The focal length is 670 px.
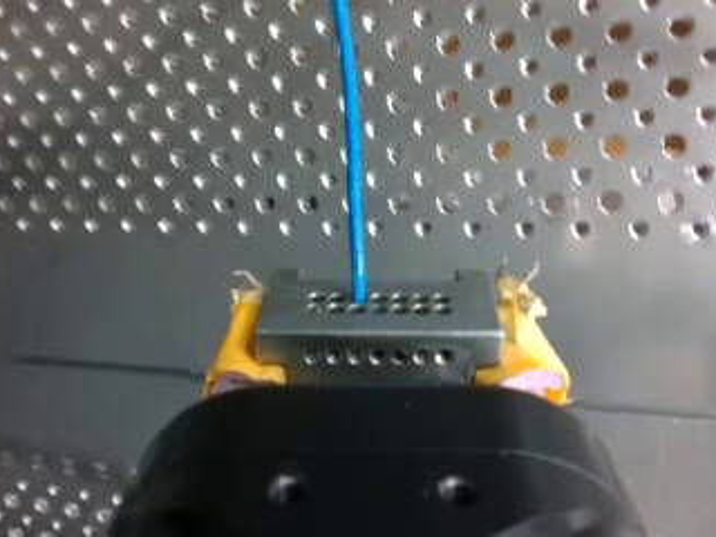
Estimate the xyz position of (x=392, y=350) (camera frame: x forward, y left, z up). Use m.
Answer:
(0.115, -0.006, -0.014)

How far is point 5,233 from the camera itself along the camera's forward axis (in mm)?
337

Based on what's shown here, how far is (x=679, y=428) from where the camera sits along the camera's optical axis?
249 millimetres

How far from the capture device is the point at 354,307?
4.79 inches

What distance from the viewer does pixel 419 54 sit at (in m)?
0.257

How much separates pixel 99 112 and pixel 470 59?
170 mm

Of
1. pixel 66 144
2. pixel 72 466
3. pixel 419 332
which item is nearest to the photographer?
pixel 419 332

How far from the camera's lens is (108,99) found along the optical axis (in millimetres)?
305

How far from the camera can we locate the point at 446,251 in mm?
267

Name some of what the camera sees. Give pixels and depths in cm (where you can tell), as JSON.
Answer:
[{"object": "grey metal connector", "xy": [374, 321], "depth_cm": 11.7}, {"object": "perforated table", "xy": [629, 135], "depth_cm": 23.8}, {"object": "blue cable", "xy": [352, 144]}]

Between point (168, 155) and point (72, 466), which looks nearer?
point (168, 155)

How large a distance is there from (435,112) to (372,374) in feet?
0.540

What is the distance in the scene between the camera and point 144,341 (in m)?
0.321

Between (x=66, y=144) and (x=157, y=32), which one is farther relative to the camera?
(x=66, y=144)

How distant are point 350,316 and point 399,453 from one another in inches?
1.79

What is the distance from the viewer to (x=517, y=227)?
0.256m

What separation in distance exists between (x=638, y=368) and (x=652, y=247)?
0.046 meters

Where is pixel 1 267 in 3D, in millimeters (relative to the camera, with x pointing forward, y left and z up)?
(342, 178, 0)
